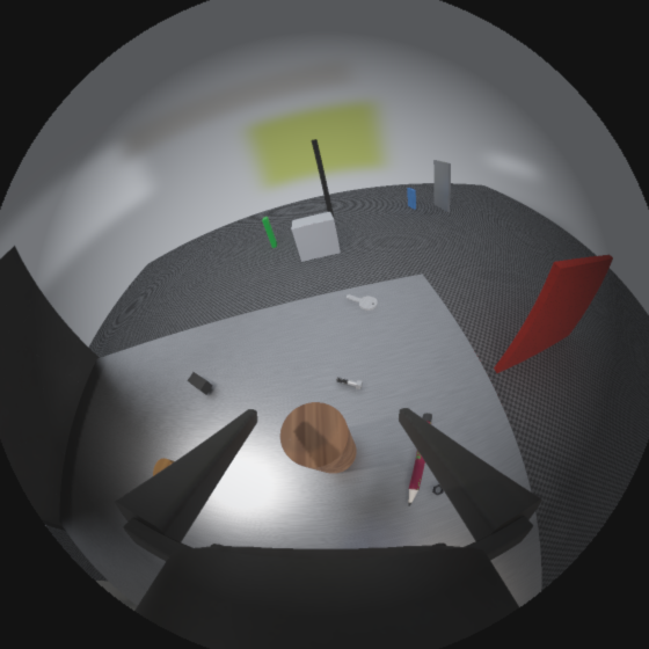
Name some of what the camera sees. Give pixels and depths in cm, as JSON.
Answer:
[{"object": "bolt", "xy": [350, 383], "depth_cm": 22.6}, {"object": "block", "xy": [199, 383], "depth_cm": 25.5}, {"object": "key", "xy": [364, 301], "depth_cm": 31.3}, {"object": "pen", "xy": [417, 468], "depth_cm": 14.8}, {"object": "cylinder", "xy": [318, 438], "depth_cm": 12.4}]

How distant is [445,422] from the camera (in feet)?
0.58

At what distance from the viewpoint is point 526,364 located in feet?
2.78

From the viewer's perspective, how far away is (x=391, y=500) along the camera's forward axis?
14.1 centimetres

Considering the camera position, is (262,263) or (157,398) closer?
(157,398)

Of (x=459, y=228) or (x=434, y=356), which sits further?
(x=459, y=228)

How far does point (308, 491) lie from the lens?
16.0cm

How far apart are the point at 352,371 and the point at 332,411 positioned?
11.2 cm

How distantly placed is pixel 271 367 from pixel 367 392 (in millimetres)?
127

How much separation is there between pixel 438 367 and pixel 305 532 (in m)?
0.23

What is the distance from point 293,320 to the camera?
32.1cm

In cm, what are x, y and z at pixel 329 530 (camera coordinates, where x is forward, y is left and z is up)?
(13.0, -0.5, -18.6)

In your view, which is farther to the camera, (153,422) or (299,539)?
(153,422)

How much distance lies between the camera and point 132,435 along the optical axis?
0.723 ft

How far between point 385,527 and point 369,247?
209.9 cm

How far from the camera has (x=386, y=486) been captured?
151 millimetres

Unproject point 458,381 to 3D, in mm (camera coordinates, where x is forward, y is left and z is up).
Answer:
(202, -150, -64)

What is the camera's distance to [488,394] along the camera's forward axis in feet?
0.59
